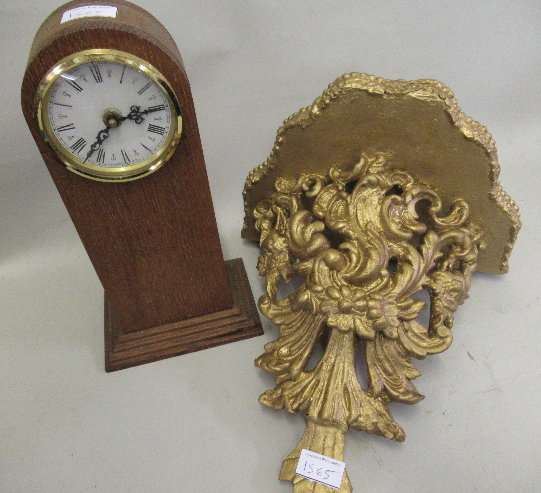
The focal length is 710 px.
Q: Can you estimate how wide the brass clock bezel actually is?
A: 10.5 cm
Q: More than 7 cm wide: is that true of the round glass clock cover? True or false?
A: True
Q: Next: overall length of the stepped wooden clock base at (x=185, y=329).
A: 14.4 cm
